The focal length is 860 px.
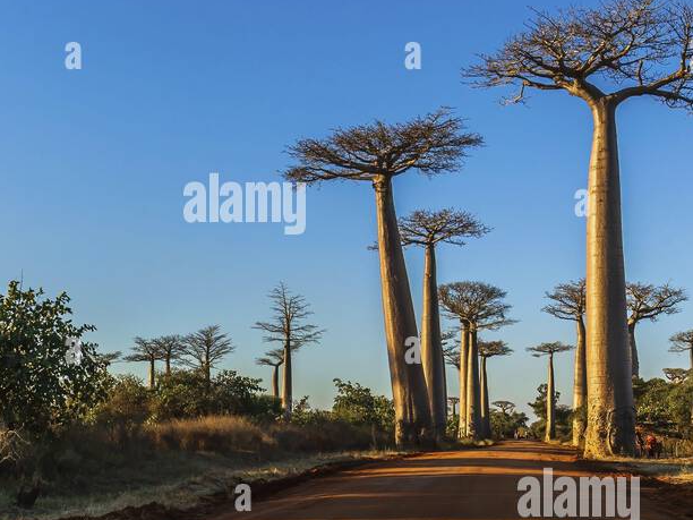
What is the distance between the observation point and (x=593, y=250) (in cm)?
2401

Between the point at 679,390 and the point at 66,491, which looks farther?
the point at 679,390

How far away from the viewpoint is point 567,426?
2998 inches

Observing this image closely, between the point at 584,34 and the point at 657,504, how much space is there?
51.9ft

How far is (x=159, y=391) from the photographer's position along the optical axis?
35.0 metres

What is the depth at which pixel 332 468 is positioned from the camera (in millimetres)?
20965

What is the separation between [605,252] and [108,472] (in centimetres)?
1442

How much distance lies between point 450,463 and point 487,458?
3.61 metres

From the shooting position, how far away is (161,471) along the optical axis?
17.5m

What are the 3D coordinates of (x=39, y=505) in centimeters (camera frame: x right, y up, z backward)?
(-440, -352, -1185)

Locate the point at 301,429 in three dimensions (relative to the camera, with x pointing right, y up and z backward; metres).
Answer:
(-1.78, -6.53, -32.98)

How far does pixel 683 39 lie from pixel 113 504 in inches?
741

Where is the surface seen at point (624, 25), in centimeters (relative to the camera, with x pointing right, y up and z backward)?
(723, 618, -2365)

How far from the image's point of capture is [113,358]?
15.1 metres

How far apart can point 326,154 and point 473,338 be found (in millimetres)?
29426

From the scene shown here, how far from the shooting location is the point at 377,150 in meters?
36.3

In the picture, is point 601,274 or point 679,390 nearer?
point 601,274

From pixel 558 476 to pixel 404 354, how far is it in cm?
1858

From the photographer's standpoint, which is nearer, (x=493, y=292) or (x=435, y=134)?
(x=435, y=134)

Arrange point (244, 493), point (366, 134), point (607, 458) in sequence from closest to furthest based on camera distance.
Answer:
point (244, 493)
point (607, 458)
point (366, 134)

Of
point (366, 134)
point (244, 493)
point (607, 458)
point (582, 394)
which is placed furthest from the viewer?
point (582, 394)

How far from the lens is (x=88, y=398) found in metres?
14.9

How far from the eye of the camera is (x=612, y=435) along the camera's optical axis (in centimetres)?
2369
